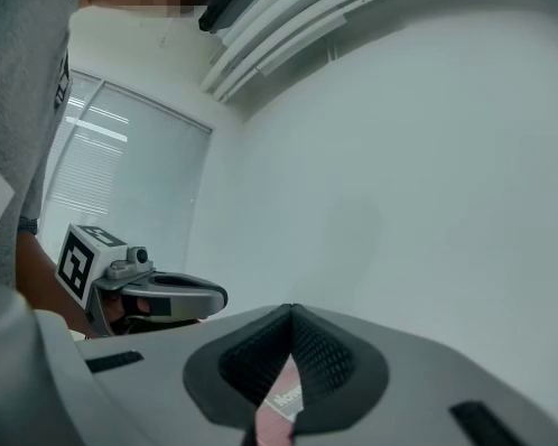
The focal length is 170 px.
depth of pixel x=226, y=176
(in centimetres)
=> 144.8 cm.
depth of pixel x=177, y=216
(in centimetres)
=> 117.4 cm.
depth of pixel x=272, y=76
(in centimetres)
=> 137.4 cm.
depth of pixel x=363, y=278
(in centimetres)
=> 54.7 cm.
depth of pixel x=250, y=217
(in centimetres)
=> 108.7 cm.
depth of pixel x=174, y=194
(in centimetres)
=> 115.9 cm.
